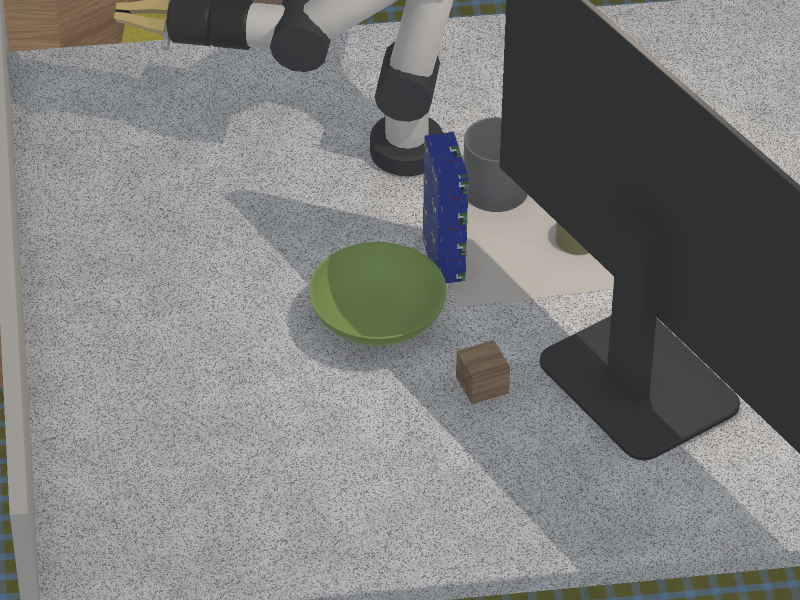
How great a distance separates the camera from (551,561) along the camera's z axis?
359.5 centimetres

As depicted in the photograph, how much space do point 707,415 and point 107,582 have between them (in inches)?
30.13

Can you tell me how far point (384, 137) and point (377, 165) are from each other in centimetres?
3.9

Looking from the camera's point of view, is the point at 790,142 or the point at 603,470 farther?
the point at 790,142

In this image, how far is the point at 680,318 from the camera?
363.4 centimetres

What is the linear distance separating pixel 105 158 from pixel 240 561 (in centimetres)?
73.3

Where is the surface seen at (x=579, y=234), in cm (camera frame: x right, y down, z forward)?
(22.1, -8.1, 376.3)

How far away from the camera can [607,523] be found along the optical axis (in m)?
3.638

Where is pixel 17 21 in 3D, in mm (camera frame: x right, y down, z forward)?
(-552, -402, 4408)

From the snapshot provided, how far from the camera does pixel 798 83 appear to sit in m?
4.208

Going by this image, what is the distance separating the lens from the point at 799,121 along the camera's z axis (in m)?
4.152

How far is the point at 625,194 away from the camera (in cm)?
362.5

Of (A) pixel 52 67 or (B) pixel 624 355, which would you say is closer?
(B) pixel 624 355

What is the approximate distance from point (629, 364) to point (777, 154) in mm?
514

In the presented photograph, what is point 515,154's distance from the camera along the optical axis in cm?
382.0

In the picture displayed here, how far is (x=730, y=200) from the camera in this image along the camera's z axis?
342.8cm

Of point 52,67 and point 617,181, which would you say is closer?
point 617,181
